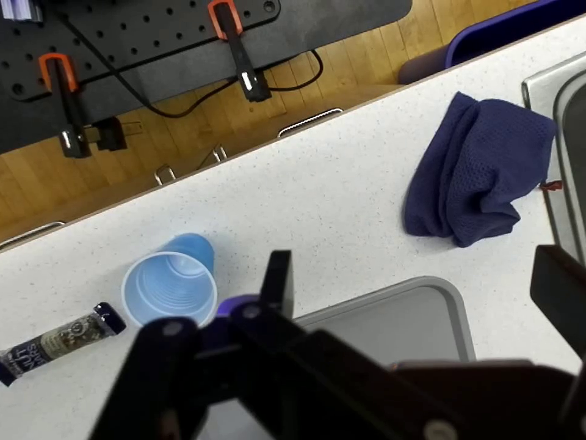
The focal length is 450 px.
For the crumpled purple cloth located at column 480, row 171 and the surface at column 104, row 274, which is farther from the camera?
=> The surface at column 104, row 274
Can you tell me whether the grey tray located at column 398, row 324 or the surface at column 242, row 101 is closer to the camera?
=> The grey tray located at column 398, row 324
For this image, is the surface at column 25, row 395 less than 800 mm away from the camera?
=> Yes
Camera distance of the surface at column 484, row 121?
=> 50.1 cm
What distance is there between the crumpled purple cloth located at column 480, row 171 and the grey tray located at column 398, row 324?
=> 25.3 cm
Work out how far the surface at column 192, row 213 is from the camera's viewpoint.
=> 55.8 cm
